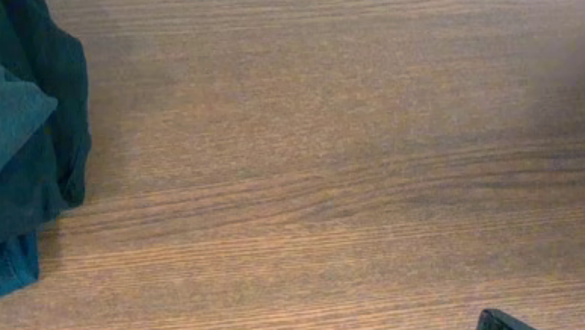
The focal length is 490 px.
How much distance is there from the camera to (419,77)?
38.9 cm

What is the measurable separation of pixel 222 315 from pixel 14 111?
0.527 feet

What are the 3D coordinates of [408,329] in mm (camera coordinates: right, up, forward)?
(67, -96, 295)

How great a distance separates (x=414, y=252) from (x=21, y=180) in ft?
0.778

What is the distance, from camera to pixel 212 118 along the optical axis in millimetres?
349

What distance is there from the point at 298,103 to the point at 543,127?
179 millimetres

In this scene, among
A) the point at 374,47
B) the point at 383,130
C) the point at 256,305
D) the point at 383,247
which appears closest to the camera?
the point at 256,305

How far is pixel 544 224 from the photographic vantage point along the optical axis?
33.9 cm

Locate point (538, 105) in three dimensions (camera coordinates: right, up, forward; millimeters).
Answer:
(183, 45, 389)

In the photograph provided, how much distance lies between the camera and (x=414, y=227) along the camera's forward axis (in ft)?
1.071

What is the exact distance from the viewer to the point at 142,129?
33.9 centimetres

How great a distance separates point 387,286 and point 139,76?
0.230 m

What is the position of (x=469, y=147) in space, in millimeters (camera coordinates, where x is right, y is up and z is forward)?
(124, 12, 362)

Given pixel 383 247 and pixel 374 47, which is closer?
pixel 383 247

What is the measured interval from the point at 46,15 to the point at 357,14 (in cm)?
24.2

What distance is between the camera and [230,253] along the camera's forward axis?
30.3 cm

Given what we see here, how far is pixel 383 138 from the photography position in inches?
14.08

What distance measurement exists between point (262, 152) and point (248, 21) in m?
0.123

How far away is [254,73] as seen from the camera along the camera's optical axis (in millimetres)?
374

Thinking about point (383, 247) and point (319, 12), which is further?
point (319, 12)

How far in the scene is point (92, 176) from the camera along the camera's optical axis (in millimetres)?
317

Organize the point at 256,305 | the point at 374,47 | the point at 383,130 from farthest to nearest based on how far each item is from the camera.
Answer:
the point at 374,47 → the point at 383,130 → the point at 256,305
